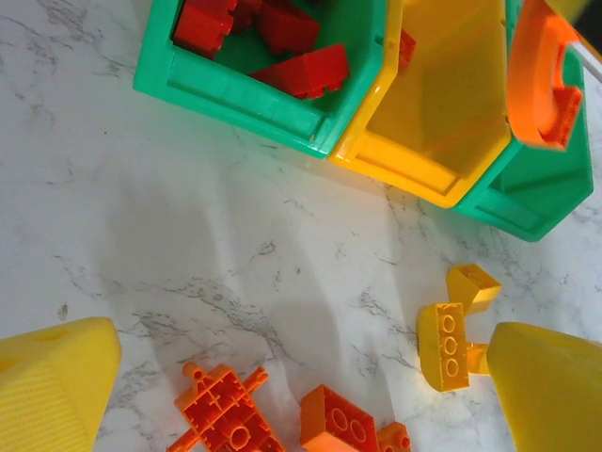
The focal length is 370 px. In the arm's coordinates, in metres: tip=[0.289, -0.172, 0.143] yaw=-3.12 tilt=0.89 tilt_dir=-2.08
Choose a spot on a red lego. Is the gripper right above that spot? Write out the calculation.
Red lego: pixel (304, 75)
Spot straight below the gripper: (179, 320)
Offset right in the picture: about 0.042 m
Offset up in the picture: about 0.132 m
Picture right, in the arm's axes = (cos(yaw), sin(yaw)) = (cos(-3.12), sin(-3.12)) = (-1.000, -0.022)
Picture up, in the arm's axes = (-sin(yaw), cos(yaw)) = (0.022, -1.000)
Move = offset right * picture right + offset up * picture up = 0.042 * (-1.000, -0.022) + 0.132 * (0.022, -1.000) = (-0.039, -0.133) m
New position = tip + move = (0.289, -0.172) + (-0.039, -0.133) = (0.250, -0.305) m
Distance to move = sqrt((-0.039)^2 + (-0.133)^2) = 0.139 m
Lined up (within 0.02 m)? 0.139 >= 0.02, so no
